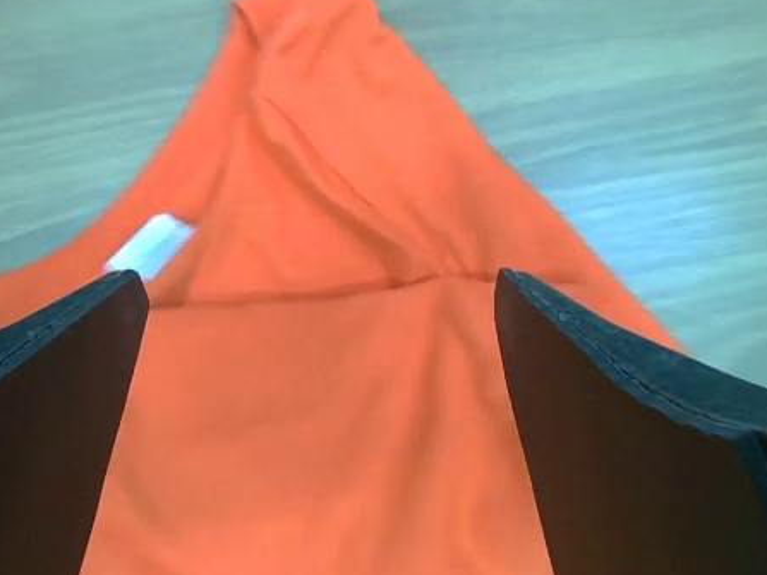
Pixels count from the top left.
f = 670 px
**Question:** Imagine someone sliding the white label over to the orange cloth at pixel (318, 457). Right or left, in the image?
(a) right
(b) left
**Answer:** a

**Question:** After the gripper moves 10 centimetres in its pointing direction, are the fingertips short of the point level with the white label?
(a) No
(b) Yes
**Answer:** a

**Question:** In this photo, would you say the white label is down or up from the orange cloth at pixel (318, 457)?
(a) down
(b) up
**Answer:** b

